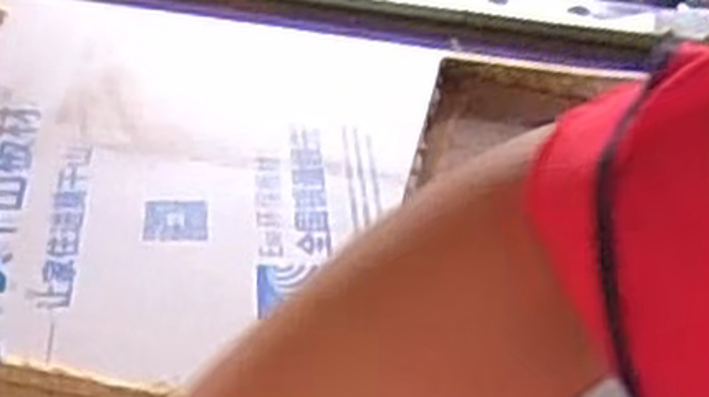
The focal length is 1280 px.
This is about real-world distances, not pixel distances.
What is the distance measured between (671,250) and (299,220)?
1.188ft

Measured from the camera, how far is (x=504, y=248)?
38.9 cm

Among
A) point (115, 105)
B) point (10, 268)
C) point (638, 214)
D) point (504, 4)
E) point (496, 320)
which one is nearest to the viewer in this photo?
point (638, 214)

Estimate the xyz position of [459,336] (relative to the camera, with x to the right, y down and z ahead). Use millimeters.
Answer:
(32, 42, 391)

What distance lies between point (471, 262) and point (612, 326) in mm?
46

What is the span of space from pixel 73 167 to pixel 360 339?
37.0 centimetres

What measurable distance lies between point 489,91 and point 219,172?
20.3cm

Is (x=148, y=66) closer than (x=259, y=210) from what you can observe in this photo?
No

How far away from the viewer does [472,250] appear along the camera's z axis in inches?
15.38

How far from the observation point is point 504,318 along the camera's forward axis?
1.285ft

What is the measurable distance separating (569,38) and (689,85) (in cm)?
52.3

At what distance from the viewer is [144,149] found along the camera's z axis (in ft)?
2.448

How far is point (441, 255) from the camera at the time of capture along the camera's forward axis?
1.285 ft

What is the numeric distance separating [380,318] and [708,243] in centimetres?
10.1

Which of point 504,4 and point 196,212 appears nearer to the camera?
point 196,212

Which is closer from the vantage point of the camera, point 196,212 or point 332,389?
point 332,389

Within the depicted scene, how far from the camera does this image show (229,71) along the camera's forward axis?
830mm

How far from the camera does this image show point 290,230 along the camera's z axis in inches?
26.81

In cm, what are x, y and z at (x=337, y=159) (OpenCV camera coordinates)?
(-1.0, -2.3, 75.8)

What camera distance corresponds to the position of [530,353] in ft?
1.313

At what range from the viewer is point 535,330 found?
39.7cm

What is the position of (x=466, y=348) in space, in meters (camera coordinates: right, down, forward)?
(0.034, 0.046, 0.392)

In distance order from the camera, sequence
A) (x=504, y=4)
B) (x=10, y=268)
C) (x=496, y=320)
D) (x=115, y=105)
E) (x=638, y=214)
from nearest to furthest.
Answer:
(x=638, y=214), (x=496, y=320), (x=10, y=268), (x=115, y=105), (x=504, y=4)
